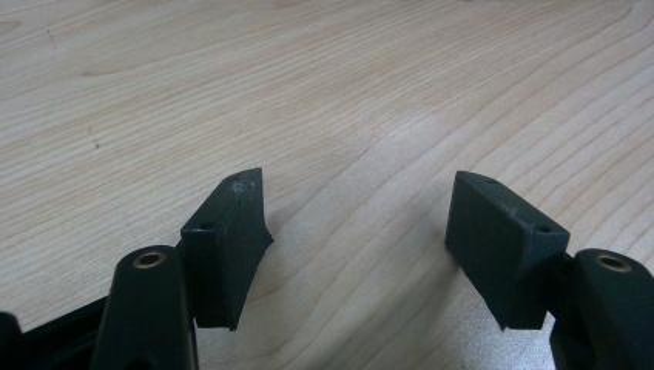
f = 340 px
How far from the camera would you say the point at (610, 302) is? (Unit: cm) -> 5.1
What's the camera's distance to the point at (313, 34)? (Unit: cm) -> 15.4
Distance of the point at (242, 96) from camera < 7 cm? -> No
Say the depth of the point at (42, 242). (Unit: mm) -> 108
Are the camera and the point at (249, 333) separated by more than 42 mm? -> Yes
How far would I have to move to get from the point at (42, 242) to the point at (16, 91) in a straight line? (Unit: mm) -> 75
